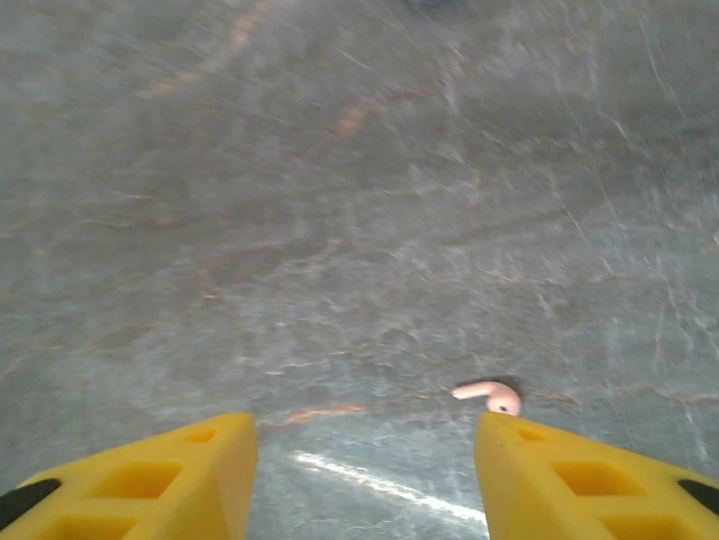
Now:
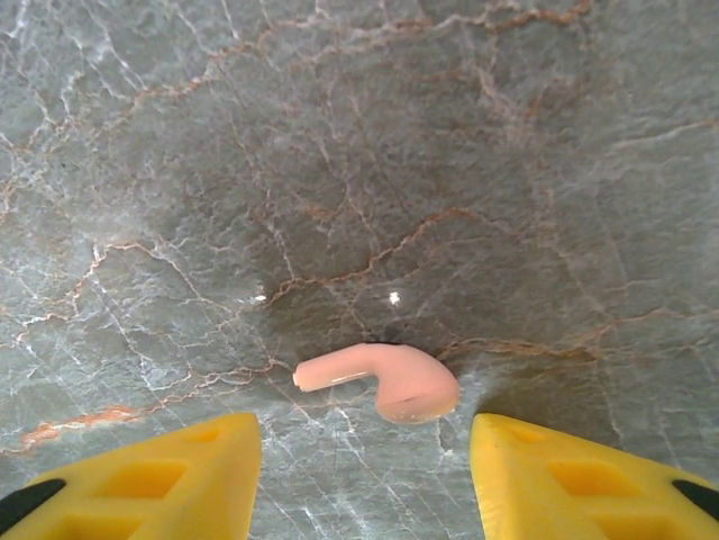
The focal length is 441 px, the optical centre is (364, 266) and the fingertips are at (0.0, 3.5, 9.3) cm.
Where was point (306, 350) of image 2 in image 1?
[459, 383]
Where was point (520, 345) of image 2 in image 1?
[546, 393]
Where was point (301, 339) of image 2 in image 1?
[458, 378]
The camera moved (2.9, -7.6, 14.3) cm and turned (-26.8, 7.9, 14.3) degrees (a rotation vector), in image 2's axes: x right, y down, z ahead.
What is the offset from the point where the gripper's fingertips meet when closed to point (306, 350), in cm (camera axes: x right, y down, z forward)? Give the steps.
Same point in image 1: (459, 383)
Lens distortion: small
Corrected for the turn = (459, 383) rotated by (26.8, -7.9, -14.3) degrees = (396, 155)
Disparity in y = 155 − 350 = -195 px
Pixels from centre = 155 − 266 = -111 px
Depth = (focal length × move down − pixels from centre × move ahead) / disparity = (441 × (-7.6) − (-111) × 14.3) / (-195) = (-3351.6 − (-1587.3)) / (-195) = -1764.3 / (-195) = 9.0 cm
Right of the camera = (x − centre x) × depth / focal length = (306 − 364) × 9.0 / 441 = -1.2 cm
Down from the camera = (y − centre y) × depth / focal length = (350 − 266) × 9.0 / 441 = 1.7 cm
Offset = (right, down, depth) − fingertips = (-1.2, 1.7, 9.0) − (0.0, 3.5, 9.3) = (-1.2, -1.8, -0.3) cm
Between the fingers? maybe
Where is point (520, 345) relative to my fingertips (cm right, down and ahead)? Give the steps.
Same point in image 1: (546, 393)
Lens distortion: small
Corrected for the turn = (546, 393) rotated by (26.8, -7.9, -14.3) degrees = (477, 144)
Disparity in y = 144 − 345 = -201 px
Pixels from centre = 144 − 266 = -122 px
Depth = (focal length × move down − pixels from centre × move ahead) / disparity = (441 × (-7.6) − (-122) × 14.3) / (-201) = (-3351.6 − (-1744.6)) / (-201) = -1607 / (-201) = 8.0 cm
Right of the camera = (x − centre x) × depth / focal length = (520 − 364) × 8.0 / 441 = 2.8 cm
Down from the camera = (y − centre y) × depth / focal length = (345 − 266) × 8.0 / 441 = 1.4 cm
Offset = (right, down, depth) − fingertips = (2.8, 1.4, 8.0) − (0.0, 3.5, 9.3) = (2.8, -2.1, -1.3) cm
Between the fingers? no
